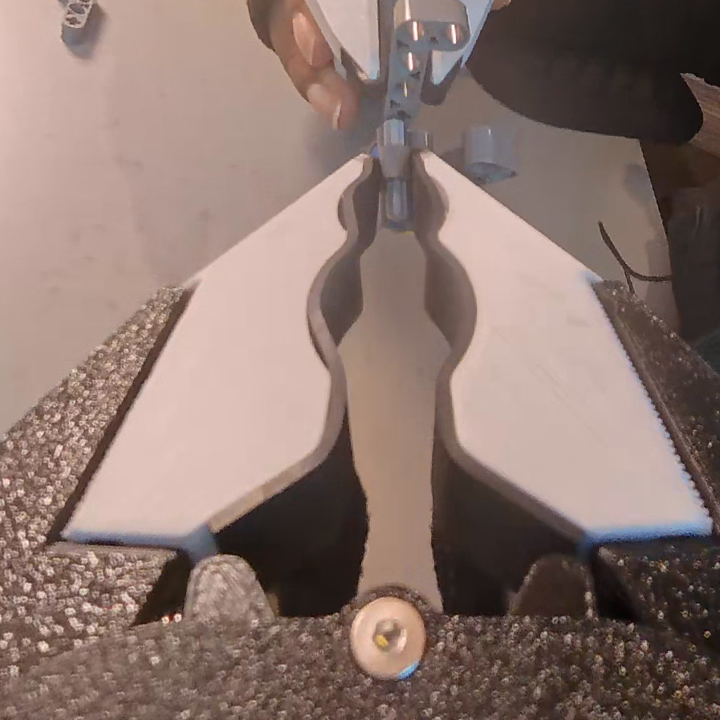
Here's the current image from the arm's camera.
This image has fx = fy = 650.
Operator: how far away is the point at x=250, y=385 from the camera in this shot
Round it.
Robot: roughly 0.08 metres
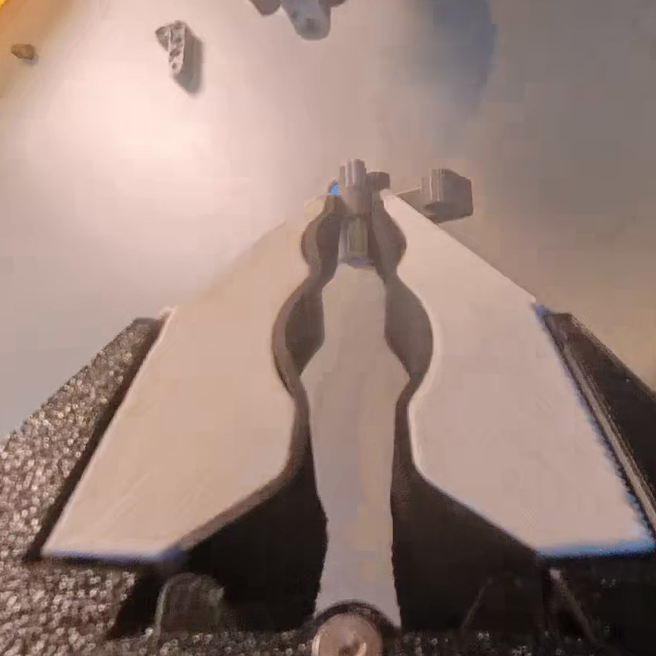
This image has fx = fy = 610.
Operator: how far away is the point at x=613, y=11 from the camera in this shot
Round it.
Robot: roughly 0.19 metres
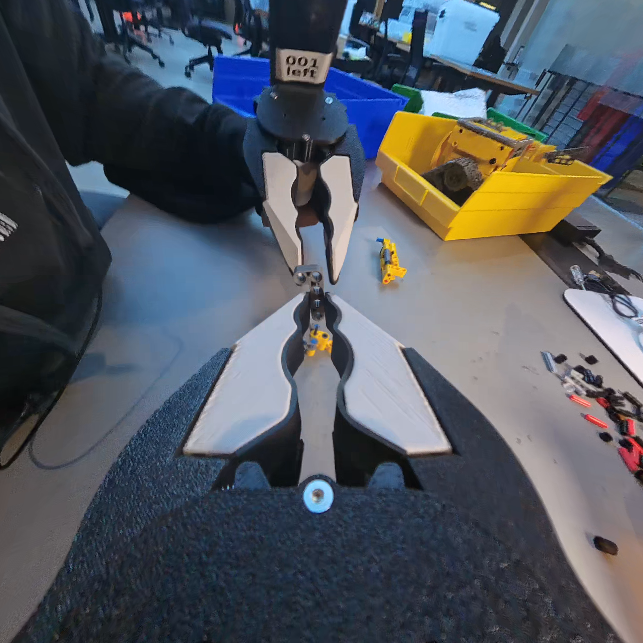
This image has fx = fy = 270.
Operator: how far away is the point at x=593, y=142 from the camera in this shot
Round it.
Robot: roughly 3.58 metres
